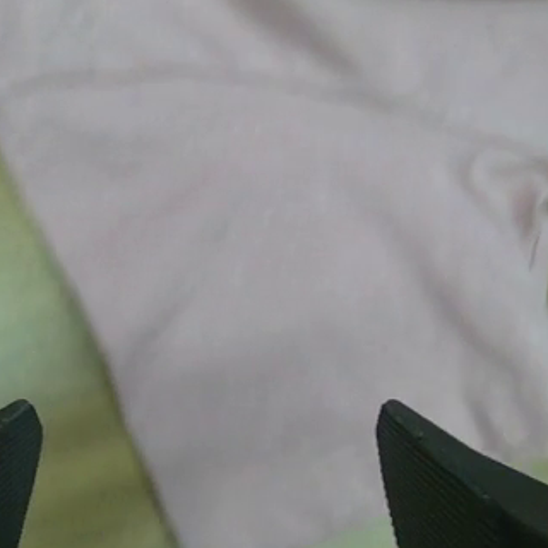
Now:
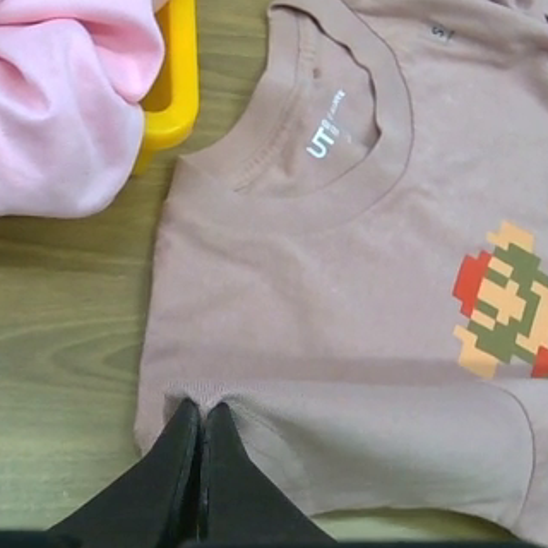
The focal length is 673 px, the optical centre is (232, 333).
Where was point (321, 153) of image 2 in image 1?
out of view
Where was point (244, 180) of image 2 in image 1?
out of view
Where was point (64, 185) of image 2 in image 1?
out of view
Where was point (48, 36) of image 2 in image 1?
out of view
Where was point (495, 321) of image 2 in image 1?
out of view
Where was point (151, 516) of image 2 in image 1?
on the gripper
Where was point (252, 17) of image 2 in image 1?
out of view
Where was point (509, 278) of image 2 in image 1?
out of view
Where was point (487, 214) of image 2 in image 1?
out of view
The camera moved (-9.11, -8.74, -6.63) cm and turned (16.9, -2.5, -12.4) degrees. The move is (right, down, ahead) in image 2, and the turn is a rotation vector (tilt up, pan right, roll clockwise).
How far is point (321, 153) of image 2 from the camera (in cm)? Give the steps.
Match in image 1: out of view, so can't triangulate
Estimated depth ≈ 36.4 cm
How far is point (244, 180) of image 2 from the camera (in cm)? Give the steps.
Match in image 1: out of view, so can't triangulate
Estimated depth ≈ 34.8 cm
